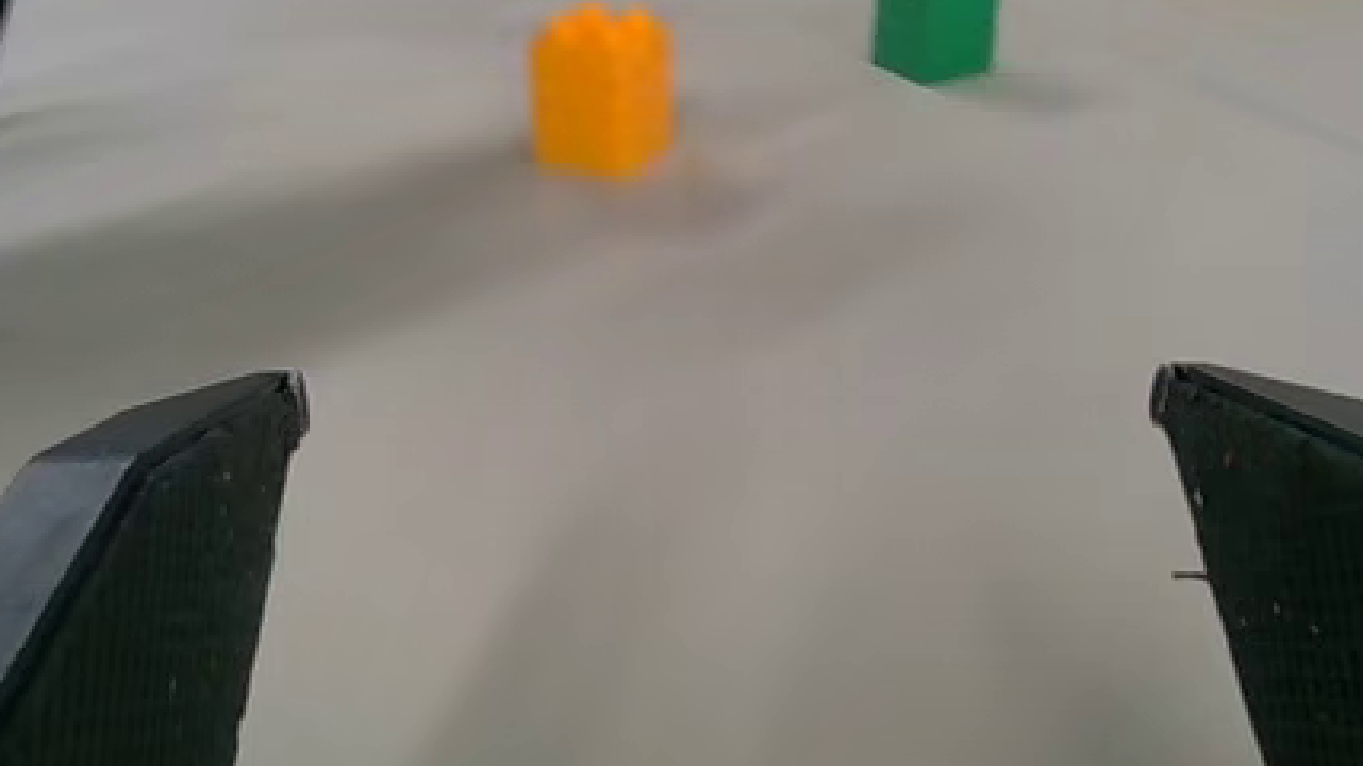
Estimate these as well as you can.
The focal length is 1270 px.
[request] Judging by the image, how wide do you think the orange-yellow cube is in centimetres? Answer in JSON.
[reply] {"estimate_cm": 4.1}
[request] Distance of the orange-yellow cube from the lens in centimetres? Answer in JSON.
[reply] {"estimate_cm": 35.0}
